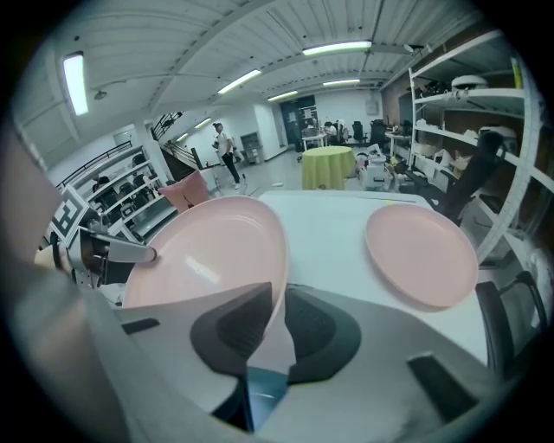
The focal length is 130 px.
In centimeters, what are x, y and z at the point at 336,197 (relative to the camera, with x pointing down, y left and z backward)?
(-6.8, -18.9, -39.6)

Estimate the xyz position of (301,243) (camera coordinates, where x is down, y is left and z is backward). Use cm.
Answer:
(5.5, -5.3, -27.9)

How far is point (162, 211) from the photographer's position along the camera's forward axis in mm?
2777

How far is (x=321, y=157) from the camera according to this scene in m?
1.27

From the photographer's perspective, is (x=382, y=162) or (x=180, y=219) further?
(x=382, y=162)

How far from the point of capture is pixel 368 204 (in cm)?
32.9

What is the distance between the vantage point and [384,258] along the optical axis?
19.4 cm

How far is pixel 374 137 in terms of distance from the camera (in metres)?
3.01

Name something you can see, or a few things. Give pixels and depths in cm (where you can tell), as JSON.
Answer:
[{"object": "yellow-green covered table", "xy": [329, 164], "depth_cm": 127.9}, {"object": "smaller pink plate", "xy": [421, 253]}]

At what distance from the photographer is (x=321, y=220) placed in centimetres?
32.6

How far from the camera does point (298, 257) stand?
25.2 centimetres

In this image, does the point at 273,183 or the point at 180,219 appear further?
the point at 273,183

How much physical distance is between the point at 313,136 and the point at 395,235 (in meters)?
3.95

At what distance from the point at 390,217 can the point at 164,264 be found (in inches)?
17.59

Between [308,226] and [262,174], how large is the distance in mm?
3747

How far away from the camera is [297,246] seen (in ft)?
0.91

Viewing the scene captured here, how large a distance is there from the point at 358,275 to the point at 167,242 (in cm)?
30.7

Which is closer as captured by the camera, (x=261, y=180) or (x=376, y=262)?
(x=376, y=262)
